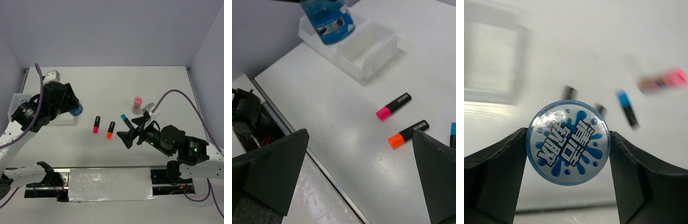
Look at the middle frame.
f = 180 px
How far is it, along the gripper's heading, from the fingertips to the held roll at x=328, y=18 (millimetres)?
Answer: 186
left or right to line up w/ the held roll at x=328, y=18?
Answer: left
